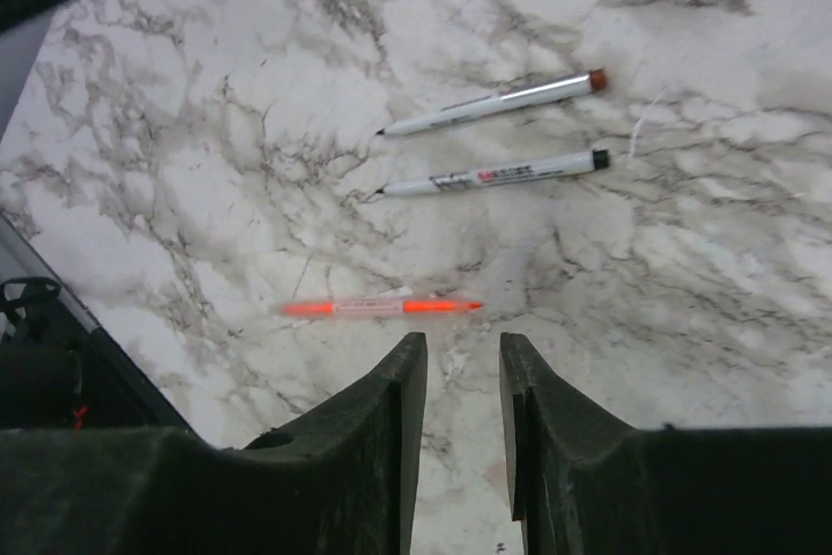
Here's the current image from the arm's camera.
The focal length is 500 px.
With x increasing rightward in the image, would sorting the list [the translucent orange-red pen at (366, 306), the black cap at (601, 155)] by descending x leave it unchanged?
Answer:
no
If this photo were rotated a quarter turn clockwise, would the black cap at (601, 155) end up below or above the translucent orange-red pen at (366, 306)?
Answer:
below
